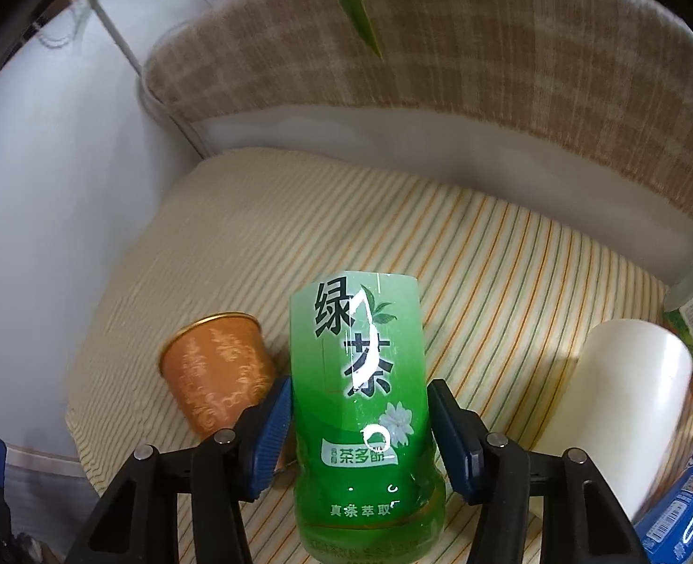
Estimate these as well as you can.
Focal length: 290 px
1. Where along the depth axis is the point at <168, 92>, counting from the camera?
~29.0 cm.
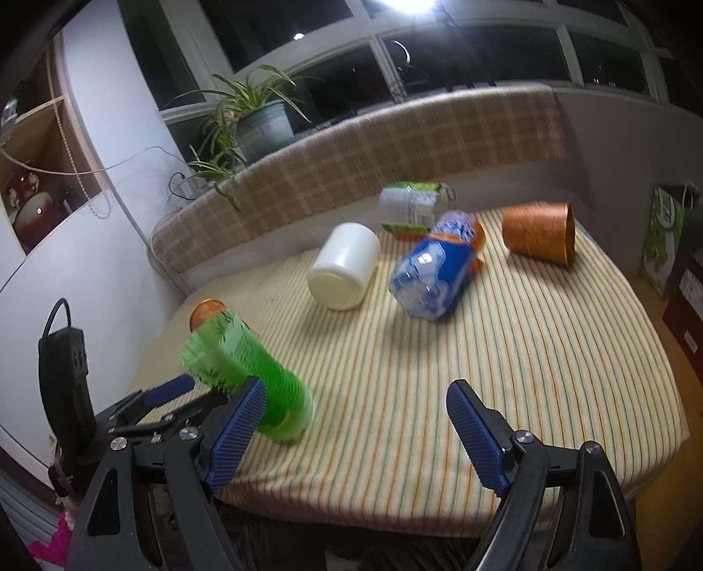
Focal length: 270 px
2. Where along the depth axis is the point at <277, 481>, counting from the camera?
~19.4 cm.
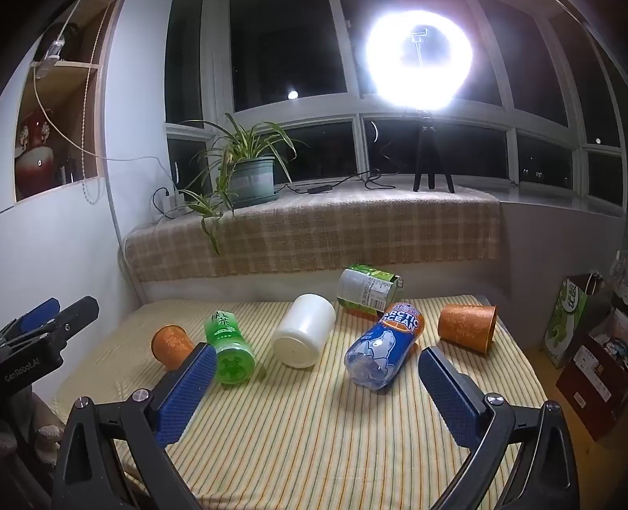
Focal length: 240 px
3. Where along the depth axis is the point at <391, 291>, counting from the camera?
~37.7 cm.
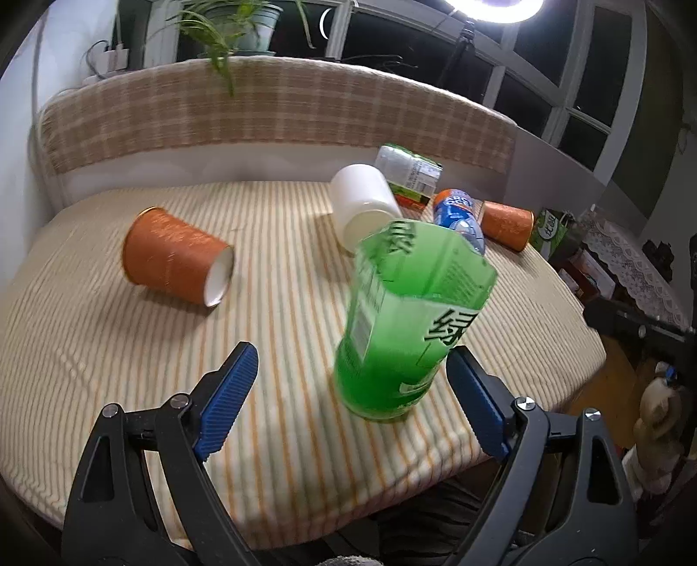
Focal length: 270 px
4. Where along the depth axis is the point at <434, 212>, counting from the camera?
~34.4 cm.
